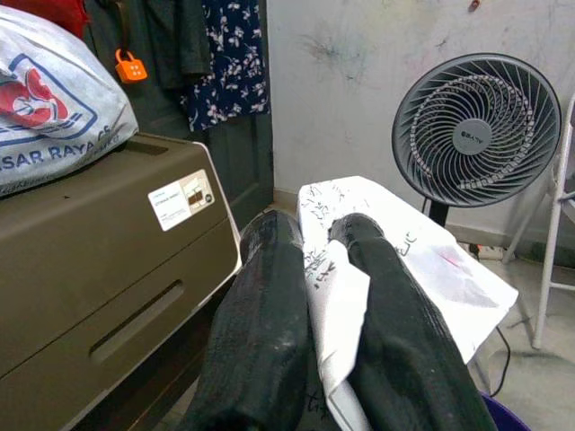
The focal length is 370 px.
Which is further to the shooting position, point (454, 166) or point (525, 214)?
point (525, 214)

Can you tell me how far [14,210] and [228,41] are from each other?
1.03 meters

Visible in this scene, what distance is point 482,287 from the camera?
0.297ft

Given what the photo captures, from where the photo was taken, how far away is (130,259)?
42.4 cm

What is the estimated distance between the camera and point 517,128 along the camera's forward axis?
24.93 inches

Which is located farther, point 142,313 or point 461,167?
point 461,167

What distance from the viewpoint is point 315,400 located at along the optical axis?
64mm

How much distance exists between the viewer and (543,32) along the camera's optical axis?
1157 millimetres

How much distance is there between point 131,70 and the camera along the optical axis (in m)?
0.92

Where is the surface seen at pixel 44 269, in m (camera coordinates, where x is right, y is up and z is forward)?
(-0.233, -0.057, 0.352)

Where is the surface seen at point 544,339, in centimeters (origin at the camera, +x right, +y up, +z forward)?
(78.5, -39.0, 109.7)

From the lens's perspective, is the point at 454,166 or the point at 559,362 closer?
the point at 454,166

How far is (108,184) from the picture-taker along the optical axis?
41.7cm

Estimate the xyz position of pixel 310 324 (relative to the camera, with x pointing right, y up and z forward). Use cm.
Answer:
(0.5, -2.1, 6.6)

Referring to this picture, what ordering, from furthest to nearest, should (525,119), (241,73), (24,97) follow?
(241,73)
(525,119)
(24,97)

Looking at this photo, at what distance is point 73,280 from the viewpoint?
0.37 metres

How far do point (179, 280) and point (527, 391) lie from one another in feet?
3.23

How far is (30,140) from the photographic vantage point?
0.43m

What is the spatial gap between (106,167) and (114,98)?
10.8 centimetres

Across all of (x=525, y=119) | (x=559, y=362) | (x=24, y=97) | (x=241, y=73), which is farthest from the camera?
(x=241, y=73)

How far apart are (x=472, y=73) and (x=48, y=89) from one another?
635 millimetres

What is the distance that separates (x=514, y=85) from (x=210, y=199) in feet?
1.77
